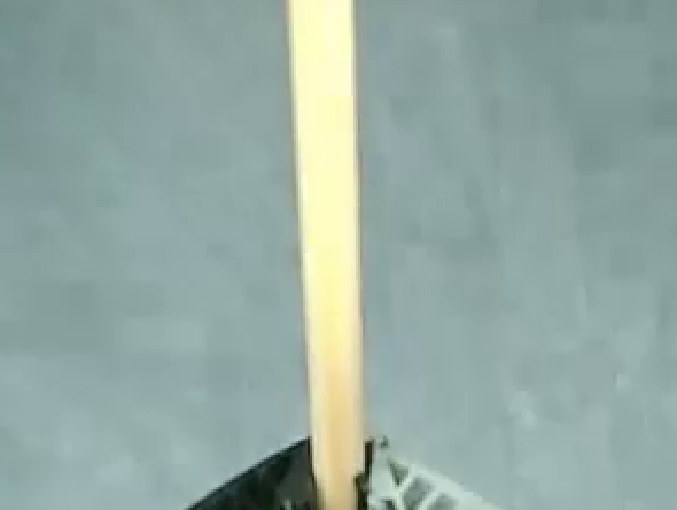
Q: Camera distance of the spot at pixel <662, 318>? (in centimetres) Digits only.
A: 22
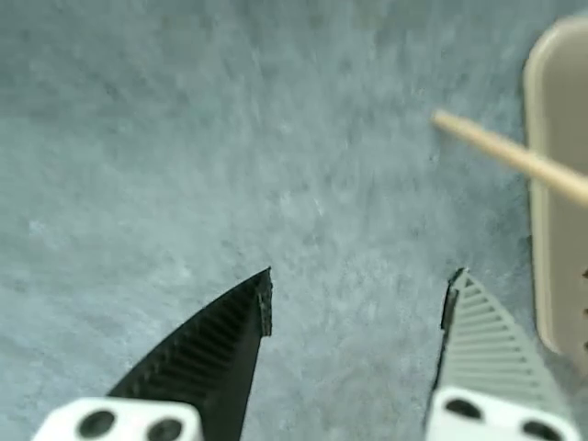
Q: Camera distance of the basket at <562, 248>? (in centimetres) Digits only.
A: 17
